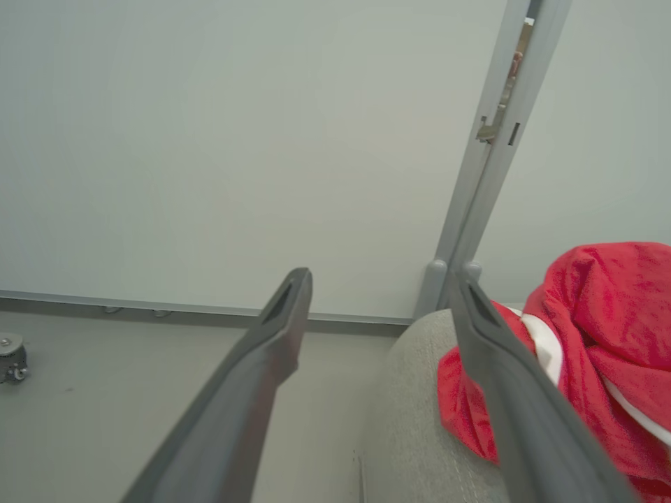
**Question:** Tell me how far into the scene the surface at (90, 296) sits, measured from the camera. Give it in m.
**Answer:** 0.649 m

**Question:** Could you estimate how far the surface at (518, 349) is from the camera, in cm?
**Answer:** 7.5 cm

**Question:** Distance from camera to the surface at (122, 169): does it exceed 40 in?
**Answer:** No

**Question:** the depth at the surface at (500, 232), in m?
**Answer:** 0.550 m

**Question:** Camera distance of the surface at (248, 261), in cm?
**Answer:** 60.0 cm

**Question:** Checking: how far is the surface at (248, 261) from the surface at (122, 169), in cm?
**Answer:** 22.6 cm

